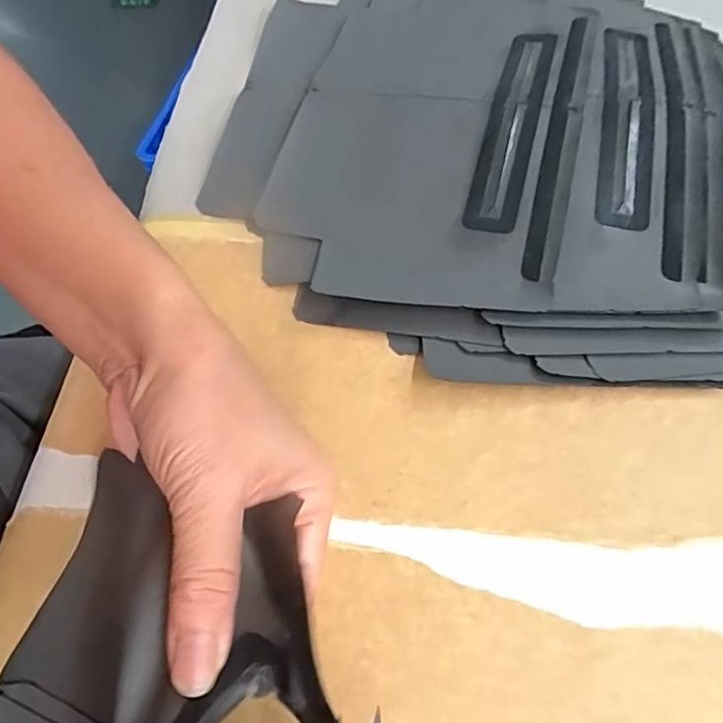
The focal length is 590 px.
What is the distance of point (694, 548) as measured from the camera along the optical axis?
24.6 cm

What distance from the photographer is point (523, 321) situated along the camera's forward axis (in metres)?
0.292

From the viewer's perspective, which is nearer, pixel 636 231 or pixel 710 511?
pixel 710 511

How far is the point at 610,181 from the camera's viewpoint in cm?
31.8

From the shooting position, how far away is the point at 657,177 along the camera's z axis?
31.6 cm

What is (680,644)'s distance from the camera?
0.230 meters

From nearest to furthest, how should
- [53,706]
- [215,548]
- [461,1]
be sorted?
[215,548], [53,706], [461,1]

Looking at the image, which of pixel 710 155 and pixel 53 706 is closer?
pixel 53 706

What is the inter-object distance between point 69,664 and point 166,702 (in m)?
0.083

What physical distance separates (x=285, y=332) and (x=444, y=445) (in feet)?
0.341

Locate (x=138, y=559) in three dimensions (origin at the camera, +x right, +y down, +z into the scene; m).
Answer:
(-0.079, 0.070, 0.207)

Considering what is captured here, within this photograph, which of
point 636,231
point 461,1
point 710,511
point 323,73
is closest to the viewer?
point 710,511

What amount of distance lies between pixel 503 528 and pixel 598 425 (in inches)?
2.70

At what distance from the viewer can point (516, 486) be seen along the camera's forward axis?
26.5 cm

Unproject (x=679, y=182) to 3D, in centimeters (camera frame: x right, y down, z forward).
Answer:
(17.0, -9.6, 31.5)

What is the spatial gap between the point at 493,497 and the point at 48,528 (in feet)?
0.663

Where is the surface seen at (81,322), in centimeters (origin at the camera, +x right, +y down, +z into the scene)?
(-11.1, -1.5, 23.1)

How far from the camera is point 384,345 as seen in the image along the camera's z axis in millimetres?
303

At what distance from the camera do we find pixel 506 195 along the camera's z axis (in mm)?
323

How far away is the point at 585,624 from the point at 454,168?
244mm

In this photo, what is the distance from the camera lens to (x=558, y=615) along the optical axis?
23.7cm

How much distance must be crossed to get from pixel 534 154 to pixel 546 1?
0.167 meters

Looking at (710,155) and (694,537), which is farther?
(710,155)
